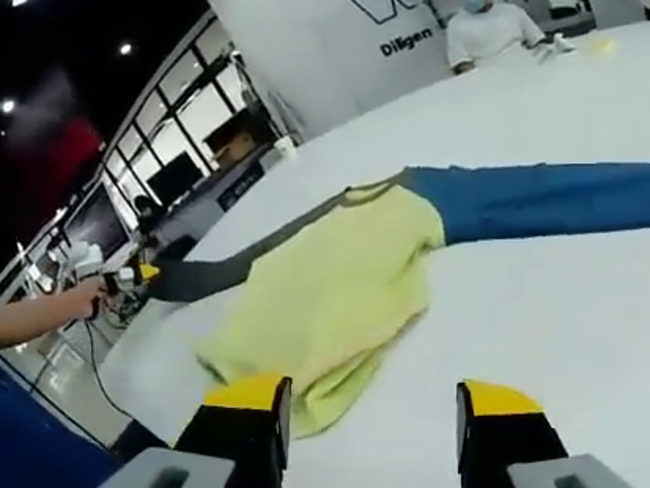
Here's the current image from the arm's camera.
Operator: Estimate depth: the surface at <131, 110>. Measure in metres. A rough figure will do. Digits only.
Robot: 4.6
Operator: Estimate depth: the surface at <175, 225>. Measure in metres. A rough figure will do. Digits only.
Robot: 2.9
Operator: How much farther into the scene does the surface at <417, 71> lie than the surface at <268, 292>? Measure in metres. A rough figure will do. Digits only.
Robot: 2.1
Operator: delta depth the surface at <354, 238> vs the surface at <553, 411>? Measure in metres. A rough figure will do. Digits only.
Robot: 0.3
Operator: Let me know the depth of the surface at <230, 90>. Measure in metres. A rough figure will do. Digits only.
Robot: 3.9
